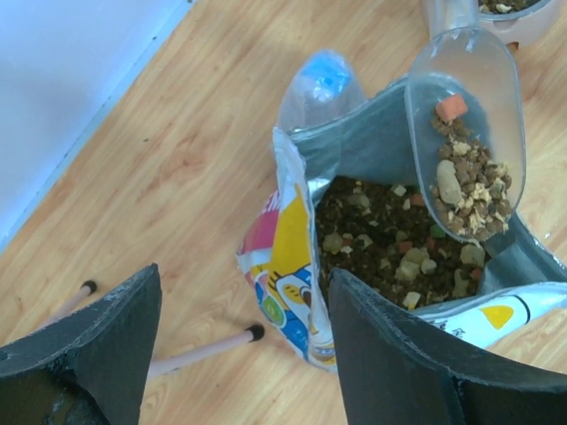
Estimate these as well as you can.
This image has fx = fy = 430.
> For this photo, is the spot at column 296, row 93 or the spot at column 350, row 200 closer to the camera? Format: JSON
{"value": "spot at column 296, row 93"}
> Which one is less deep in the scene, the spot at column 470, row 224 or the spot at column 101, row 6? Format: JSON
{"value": "spot at column 470, row 224"}
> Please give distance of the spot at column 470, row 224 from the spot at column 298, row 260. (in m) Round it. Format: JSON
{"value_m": 0.13}
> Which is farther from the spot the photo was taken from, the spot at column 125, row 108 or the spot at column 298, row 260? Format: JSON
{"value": "spot at column 125, row 108"}
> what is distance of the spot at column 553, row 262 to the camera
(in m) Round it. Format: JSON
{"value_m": 0.26}
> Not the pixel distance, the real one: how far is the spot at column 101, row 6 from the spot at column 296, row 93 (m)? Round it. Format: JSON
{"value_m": 0.34}
